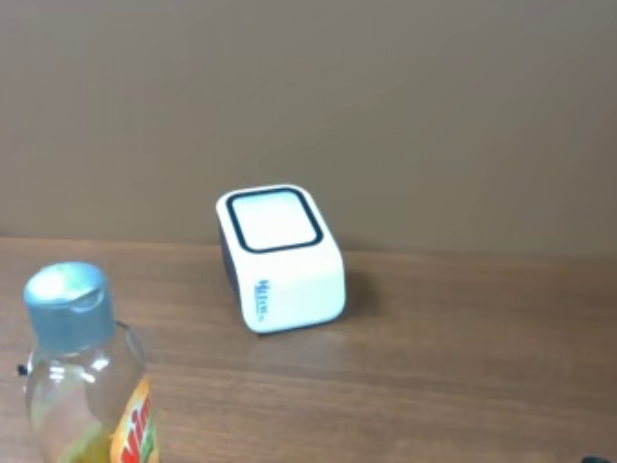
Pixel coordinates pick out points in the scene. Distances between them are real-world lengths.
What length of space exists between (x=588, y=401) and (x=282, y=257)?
24.4cm

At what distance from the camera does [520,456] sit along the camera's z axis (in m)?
0.353

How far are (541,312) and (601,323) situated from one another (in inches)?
1.82

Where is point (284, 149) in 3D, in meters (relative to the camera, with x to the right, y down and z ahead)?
(-0.025, -0.083, 0.607)

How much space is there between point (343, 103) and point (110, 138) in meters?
0.253

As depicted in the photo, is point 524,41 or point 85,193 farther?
point 85,193

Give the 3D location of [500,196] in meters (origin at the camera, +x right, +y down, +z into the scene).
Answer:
(0.186, -0.033, 0.589)

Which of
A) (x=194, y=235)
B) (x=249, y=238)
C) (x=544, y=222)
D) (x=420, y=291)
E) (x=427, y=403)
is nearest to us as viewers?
(x=427, y=403)

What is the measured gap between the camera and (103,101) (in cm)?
61.9

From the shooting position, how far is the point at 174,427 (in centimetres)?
38.3

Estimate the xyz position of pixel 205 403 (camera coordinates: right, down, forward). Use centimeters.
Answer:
(-7.2, 12.0, 40.6)

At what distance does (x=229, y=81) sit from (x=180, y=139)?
84 mm

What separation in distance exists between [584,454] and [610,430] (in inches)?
1.23

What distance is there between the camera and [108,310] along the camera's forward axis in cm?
22.2

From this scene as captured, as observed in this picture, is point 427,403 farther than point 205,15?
No

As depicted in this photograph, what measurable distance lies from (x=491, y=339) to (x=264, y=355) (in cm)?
18.1

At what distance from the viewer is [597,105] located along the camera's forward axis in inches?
21.31

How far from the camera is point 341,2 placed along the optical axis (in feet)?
1.779

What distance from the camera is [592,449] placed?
357mm

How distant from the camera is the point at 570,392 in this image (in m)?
0.407

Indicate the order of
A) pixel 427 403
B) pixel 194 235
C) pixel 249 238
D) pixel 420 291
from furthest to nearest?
pixel 194 235
pixel 420 291
pixel 249 238
pixel 427 403

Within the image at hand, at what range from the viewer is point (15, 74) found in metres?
0.624

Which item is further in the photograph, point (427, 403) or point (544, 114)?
point (544, 114)
